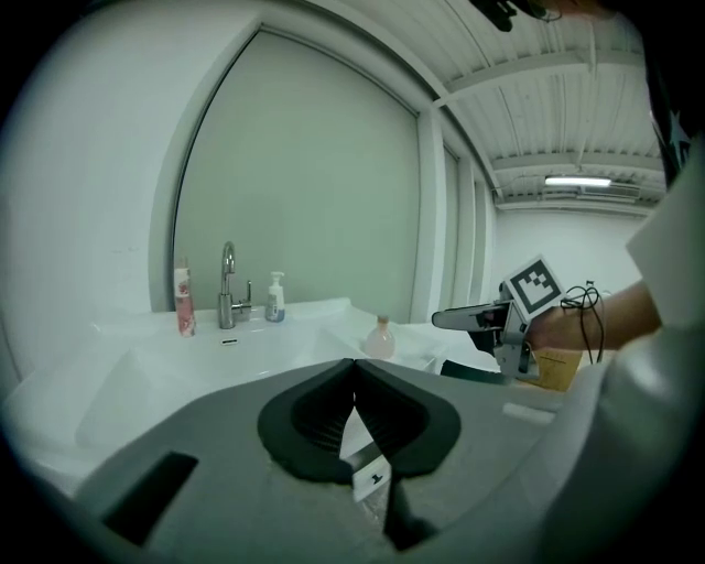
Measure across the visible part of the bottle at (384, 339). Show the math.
Real span: about 7.3 cm
Endpoints: (370, 332), (395, 345)
Span in the image = sqrt((395 - 370)^2 + (345 - 332)^2) = 28 px
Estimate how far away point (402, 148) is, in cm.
113.0
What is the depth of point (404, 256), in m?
1.255
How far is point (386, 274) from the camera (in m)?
1.146
